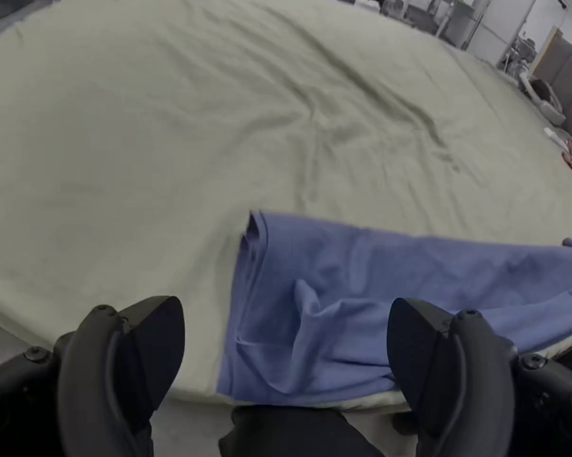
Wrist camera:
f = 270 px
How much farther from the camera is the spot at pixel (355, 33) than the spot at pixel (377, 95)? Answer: 16.4 cm.
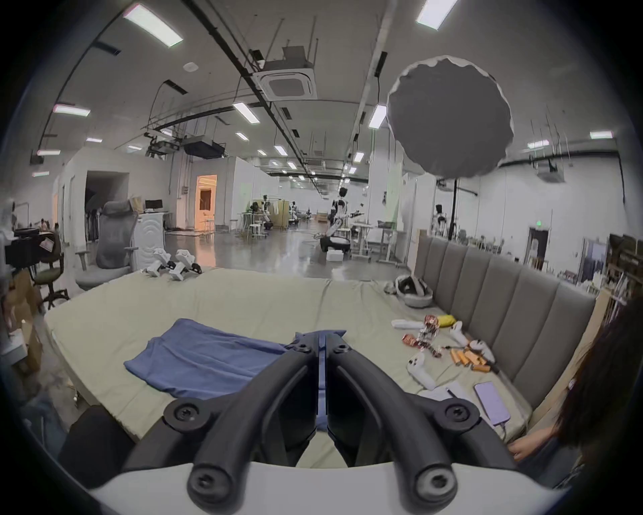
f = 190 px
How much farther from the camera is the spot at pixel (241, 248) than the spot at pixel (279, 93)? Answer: 155.4 cm.
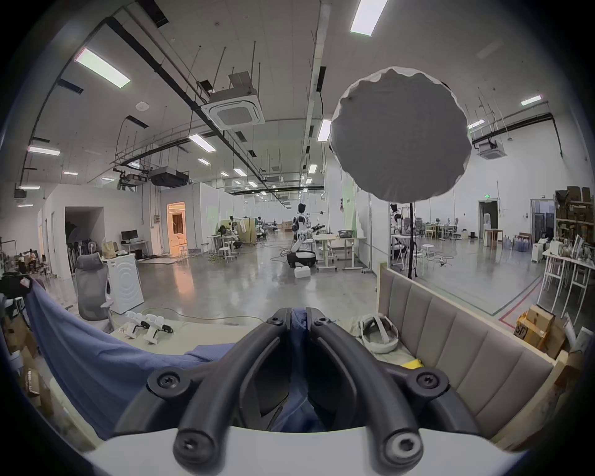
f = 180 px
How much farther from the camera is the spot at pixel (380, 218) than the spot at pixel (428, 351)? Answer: 227.3 cm.
